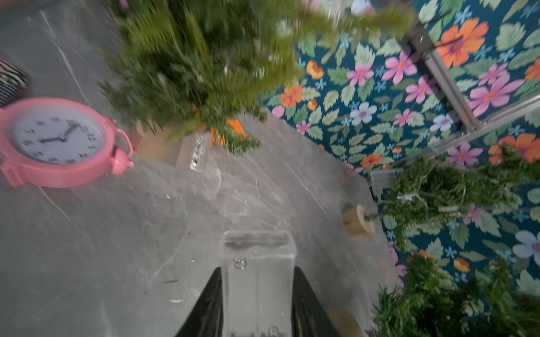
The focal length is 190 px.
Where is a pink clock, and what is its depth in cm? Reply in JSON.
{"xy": [55, 143], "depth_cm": 22.6}
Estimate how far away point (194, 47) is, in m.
0.130
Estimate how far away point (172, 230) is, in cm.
29.2
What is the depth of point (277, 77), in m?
0.146
